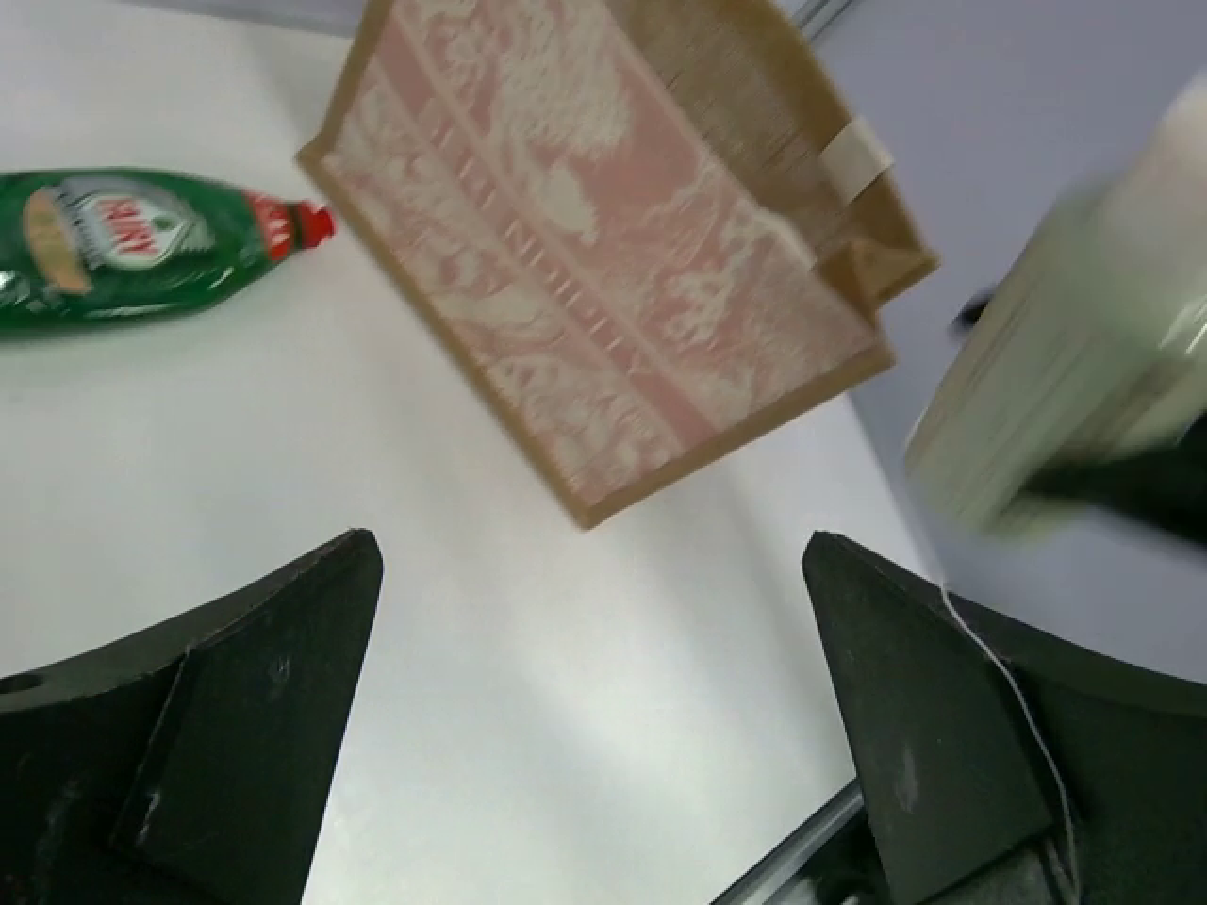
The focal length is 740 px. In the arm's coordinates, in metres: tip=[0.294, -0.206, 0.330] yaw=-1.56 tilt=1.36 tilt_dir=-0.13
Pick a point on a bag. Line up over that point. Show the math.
Bag: at (600, 189)
Spot straight below the gripper: (274, 711)
Offset right in the image ≈ 0.076 m
Offset up in the image ≈ 0.247 m
Image right, in the arm's axes = (cos(yaw), sin(yaw)) = (cos(-1.56), sin(-1.56)) = (0.011, -1.000)
Image up, in the arm's axes = (-sin(yaw), cos(yaw)) = (1.000, 0.011)
Move = offset right × image right + offset up × image up = 0.076 × (0.011, -1.000) + 0.247 × (1.000, 0.011) = (0.248, -0.073) m
Target = tip + move = (0.294, -0.206) + (0.248, -0.073) = (0.542, -0.279) m
Distance to move = √(0.248² + (-0.073)²) = 0.259 m
Lined up already (within 0.02 m)? 0.259 ≥ 0.02, so no
